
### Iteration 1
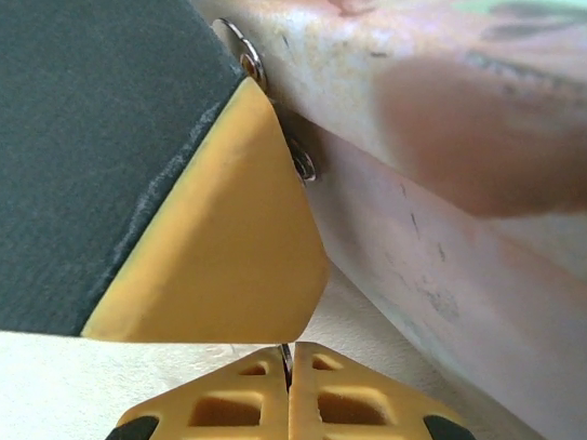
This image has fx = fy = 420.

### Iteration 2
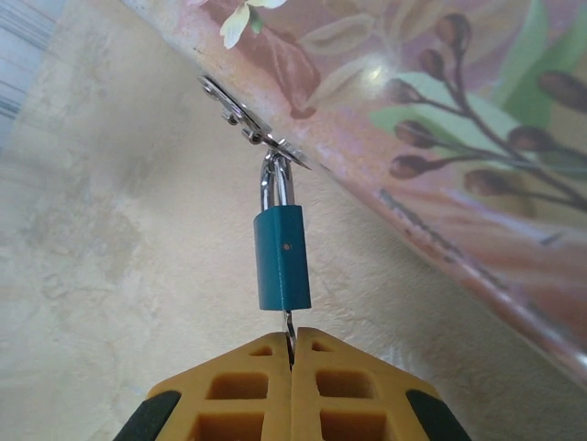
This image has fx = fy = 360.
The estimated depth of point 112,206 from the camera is 25.9 cm.
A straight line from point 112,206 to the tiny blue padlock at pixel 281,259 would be 22.3 cm long.
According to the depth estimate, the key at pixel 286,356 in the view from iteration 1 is 8.7 cm from the camera.
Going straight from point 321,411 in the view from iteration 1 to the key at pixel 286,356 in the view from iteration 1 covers 1.6 cm.
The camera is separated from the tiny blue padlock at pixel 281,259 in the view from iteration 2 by 7.9 cm.
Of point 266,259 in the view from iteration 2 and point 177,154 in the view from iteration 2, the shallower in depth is point 266,259 in the view from iteration 2.
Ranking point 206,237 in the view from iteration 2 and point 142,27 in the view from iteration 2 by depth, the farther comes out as point 142,27 in the view from iteration 2.
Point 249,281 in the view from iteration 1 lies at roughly 7.9 cm from the camera.
